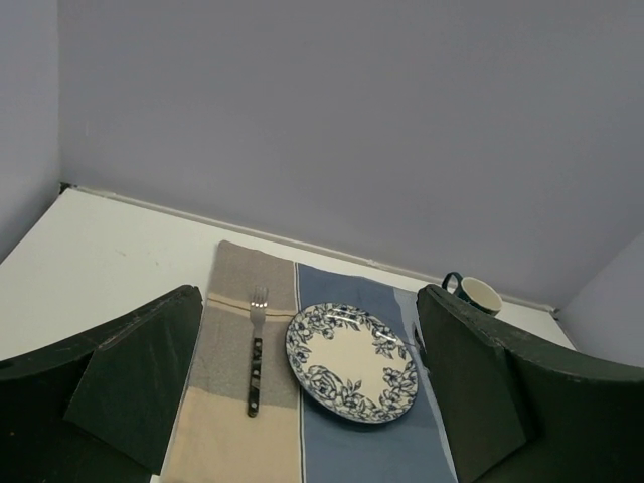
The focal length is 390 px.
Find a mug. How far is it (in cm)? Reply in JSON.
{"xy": [473, 291], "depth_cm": 70.3}
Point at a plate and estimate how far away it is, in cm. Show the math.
Location: (349, 361)
Edges: (300, 312), (402, 414)
Apparent size = sqrt((402 - 300)**2 + (414 - 312)**2) = 144 px
Actual size ~ 20.9 cm
Distance from the camera = focal length * actual size / apparent size = 390 * 20.9 / 144 = 56.6 cm
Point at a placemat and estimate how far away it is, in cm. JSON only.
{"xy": [296, 443], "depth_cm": 46.7}
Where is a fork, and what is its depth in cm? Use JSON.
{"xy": [260, 294], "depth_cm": 63.6}
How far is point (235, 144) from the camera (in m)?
0.678
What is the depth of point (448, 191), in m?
0.774
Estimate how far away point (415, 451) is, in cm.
51.8
